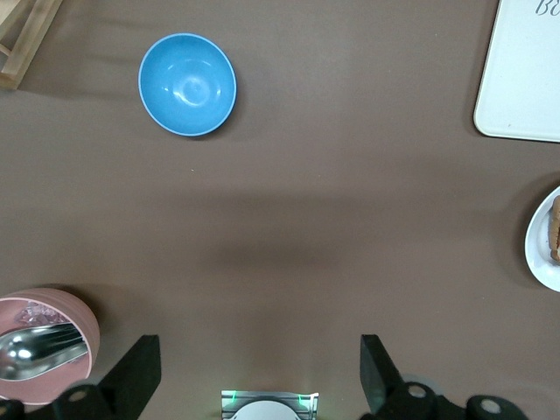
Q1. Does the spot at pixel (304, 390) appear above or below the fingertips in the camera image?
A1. below

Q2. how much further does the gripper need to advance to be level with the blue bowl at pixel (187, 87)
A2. about 0.357 m

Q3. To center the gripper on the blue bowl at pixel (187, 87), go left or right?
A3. left

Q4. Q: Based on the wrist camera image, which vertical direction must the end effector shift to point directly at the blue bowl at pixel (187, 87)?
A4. up

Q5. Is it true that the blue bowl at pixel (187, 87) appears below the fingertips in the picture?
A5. no

